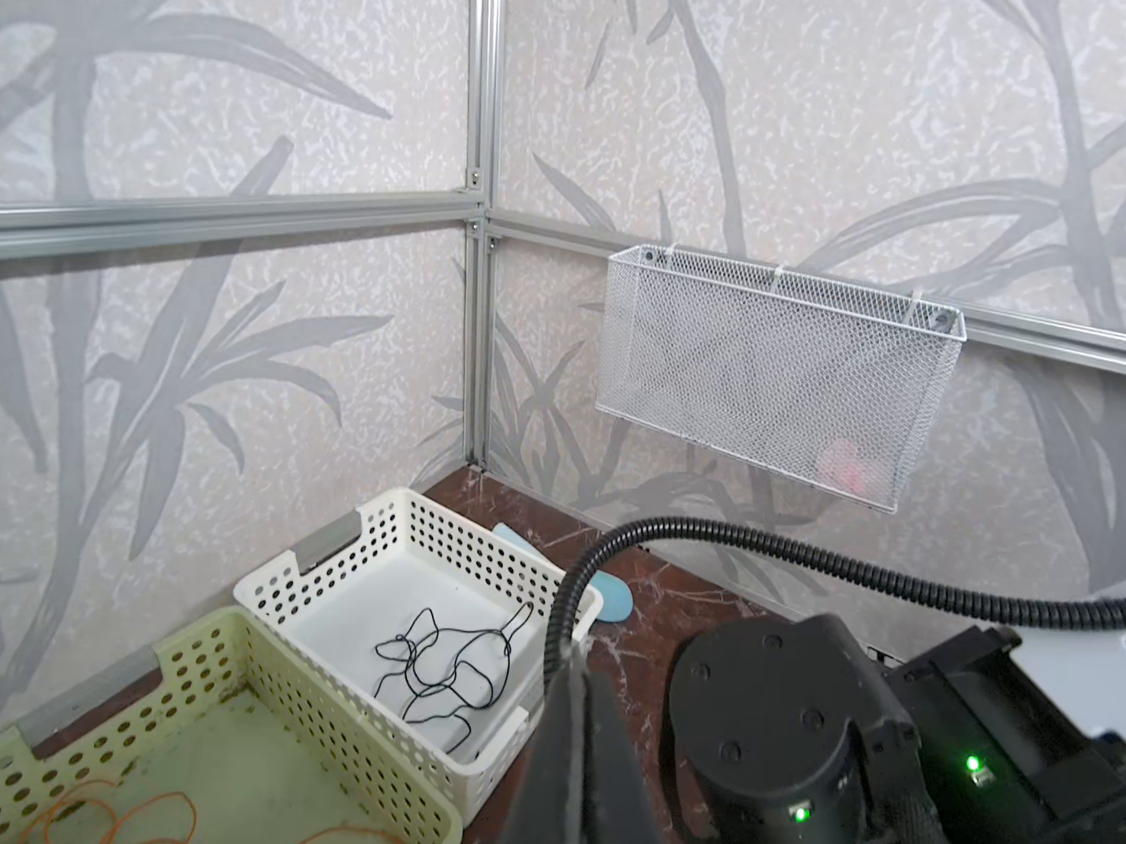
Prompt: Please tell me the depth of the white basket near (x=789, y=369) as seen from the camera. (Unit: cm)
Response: It's 54.1 cm away.

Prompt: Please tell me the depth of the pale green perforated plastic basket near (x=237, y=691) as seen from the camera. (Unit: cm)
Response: It's 49.3 cm away.

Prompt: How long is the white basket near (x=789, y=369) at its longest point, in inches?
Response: I'd guess 13.3 in.

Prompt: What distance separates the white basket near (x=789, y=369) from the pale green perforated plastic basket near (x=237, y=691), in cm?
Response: It's about 60.4 cm.

